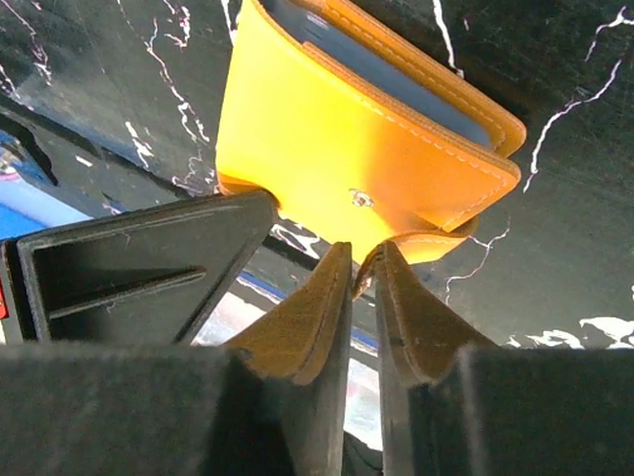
Prompt: Tell me the gap between the fingertips and the card holder seen at <362, 132>. A rough figure will do. Reply in plain English.
Response: Straight-line range from the fingertips to the card holder seen at <362, 132>: 35 mm.

